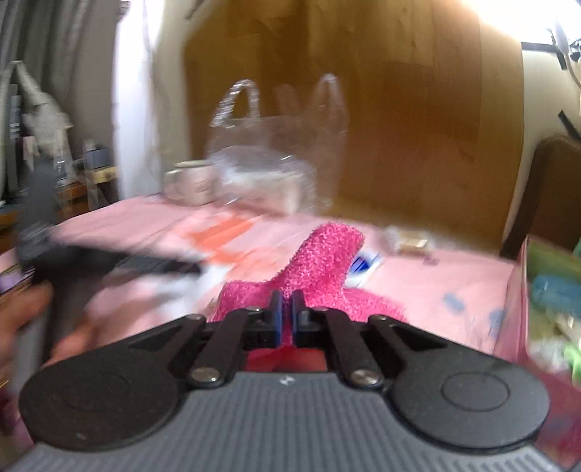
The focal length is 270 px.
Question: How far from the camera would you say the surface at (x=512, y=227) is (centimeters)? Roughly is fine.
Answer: 35 centimeters

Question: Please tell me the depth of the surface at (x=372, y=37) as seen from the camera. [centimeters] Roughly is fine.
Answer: 36 centimeters

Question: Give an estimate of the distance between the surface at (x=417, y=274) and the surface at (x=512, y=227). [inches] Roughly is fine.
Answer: 9 inches

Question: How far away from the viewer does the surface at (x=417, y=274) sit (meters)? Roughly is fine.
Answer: 0.33 meters

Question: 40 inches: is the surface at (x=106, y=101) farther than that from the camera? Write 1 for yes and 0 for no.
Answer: 0

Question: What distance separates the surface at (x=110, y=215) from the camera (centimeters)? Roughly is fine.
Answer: 44 centimeters

